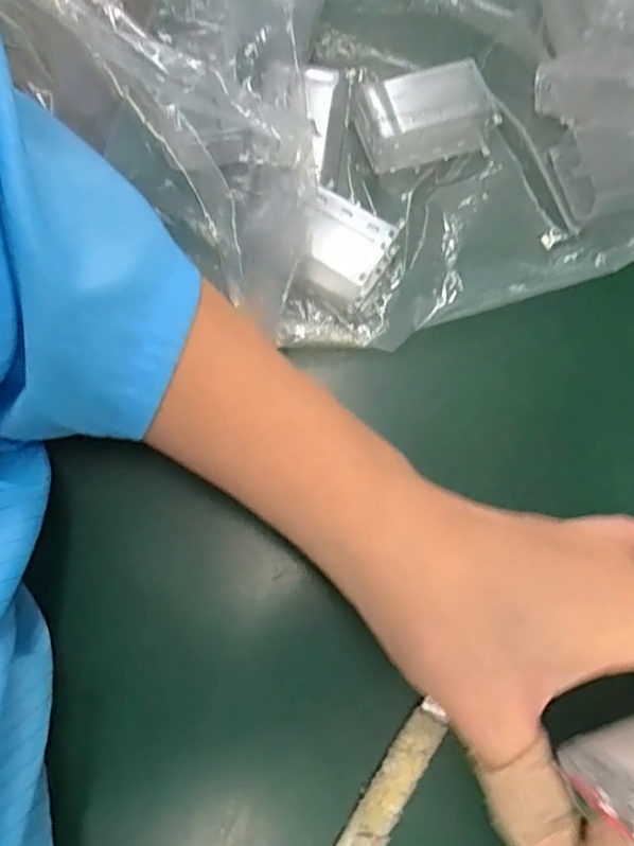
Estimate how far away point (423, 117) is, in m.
0.280
